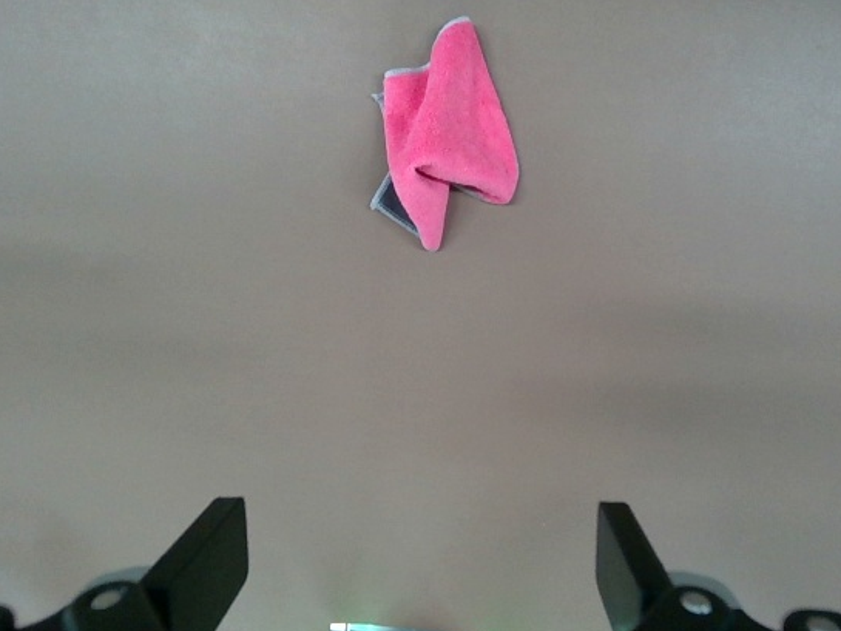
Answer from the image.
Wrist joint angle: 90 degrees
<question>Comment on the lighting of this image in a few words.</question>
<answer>Soft, diffuse lighting with faint shadows.</answer>
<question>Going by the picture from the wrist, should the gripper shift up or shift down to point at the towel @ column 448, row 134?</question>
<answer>up</answer>
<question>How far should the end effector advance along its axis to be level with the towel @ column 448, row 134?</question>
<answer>around 0.363 m</answer>
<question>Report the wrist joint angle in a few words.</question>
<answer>90 degrees</answer>
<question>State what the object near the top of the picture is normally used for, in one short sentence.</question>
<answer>It is normally used for wiping or drying things.</answer>
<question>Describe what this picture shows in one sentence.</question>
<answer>A crumpled pink cloth with pale edging lies on a plain greyish-beige surface, with two black gripper fingers at the bottom corners.</answer>
